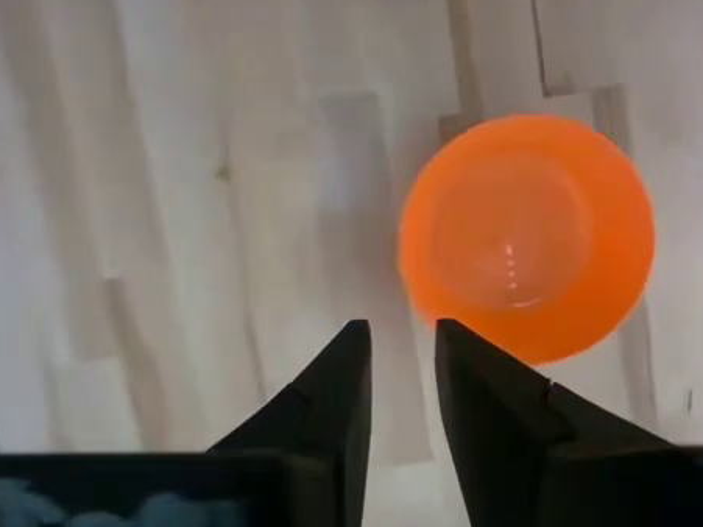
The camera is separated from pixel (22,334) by 311 millimetres.
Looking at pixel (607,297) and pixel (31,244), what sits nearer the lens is pixel (607,297).
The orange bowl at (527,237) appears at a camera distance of 275 millimetres.
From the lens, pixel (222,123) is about 284 millimetres away.
